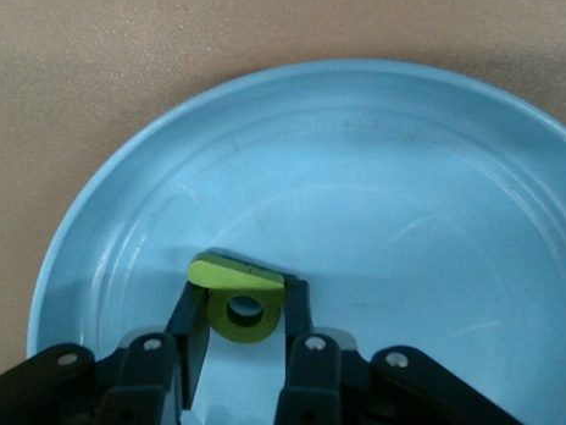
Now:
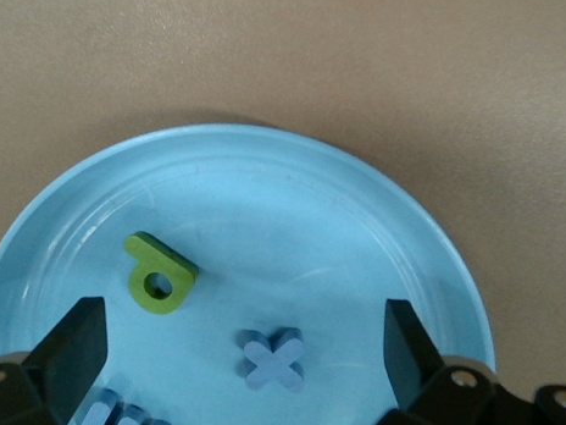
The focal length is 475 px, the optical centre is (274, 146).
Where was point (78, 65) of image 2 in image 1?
[65, 67]
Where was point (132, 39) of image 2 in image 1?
[116, 18]
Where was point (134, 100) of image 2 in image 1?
[140, 89]
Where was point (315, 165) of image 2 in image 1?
[375, 96]
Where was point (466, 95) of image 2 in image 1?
out of view
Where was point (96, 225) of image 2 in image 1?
[140, 245]
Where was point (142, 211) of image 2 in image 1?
[186, 214]
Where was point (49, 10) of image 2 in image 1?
[14, 14]
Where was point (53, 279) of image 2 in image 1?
[109, 320]
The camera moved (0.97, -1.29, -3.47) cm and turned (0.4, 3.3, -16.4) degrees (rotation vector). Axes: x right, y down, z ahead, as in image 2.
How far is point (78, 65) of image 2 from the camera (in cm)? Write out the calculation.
Same point in image 1: (65, 67)
Lens distortion: small
With the camera's turn undone = (65, 67) rotated by (-0.4, -3.3, 16.4) degrees = (64, 7)
Disparity in y = 7 − 65 = -58 px
Pixels from centre = 7 − 146 = -139 px
Depth = (focal length × move down − pixels from centre × move ahead) ÷ disparity = (475 × (-1.29) − (-139) × (-3.47)) ÷ (-58) = (-612.75 − 482.33) ÷ (-58) = -1095.08 ÷ (-58) = 18.9 cm
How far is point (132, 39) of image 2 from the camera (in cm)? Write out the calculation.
Same point in image 1: (116, 18)
Lens distortion: small
With the camera's turn undone = (116, 18) rotated by (-0.4, -3.3, 16.4) degrees = (129, -25)
Disparity in y = -25 − 39 = -64 px
Pixels from centre = -25 − 146 = -171 px
Depth = (focal length × move down − pixels from centre × move ahead) ÷ disparity = (475 × (-1.29) − (-171) × (-3.47)) ÷ (-64) = (-612.75 − 593.37) ÷ (-64) = -1206.12 ÷ (-64) = 18.8 cm
